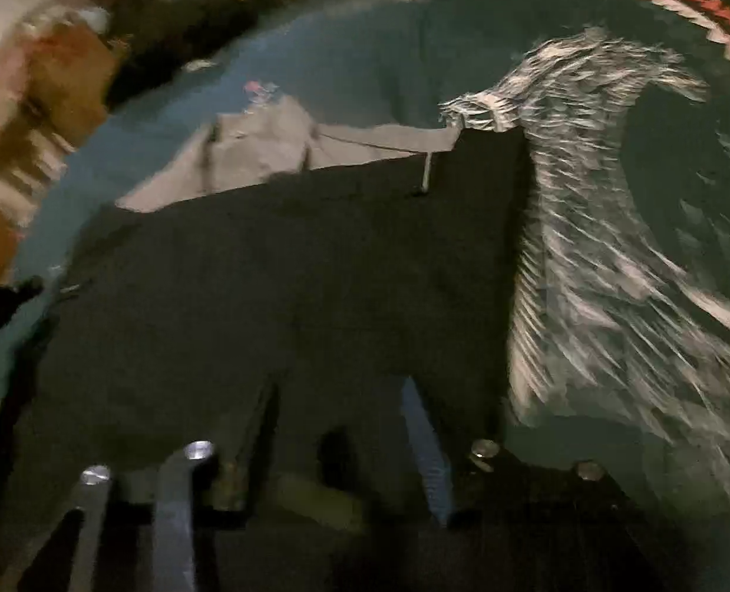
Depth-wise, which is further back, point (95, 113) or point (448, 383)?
point (95, 113)
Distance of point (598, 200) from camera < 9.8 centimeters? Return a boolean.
false
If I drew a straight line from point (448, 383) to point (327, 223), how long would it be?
approx. 12.5 centimeters
